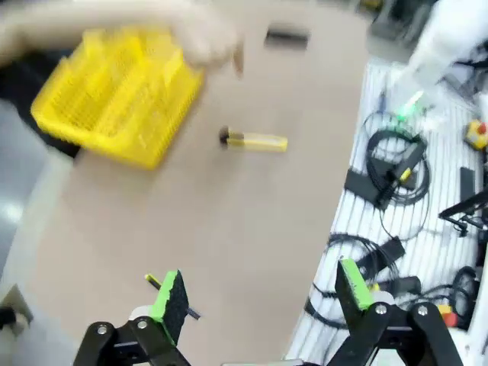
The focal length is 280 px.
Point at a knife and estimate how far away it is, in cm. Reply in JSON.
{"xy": [255, 140], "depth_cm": 57.3}
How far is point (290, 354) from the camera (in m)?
0.555
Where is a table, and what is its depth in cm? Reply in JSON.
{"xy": [305, 175], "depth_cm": 55.1}
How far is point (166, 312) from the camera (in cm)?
10.3
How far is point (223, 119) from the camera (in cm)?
60.3
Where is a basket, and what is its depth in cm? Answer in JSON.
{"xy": [115, 94], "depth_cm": 61.6}
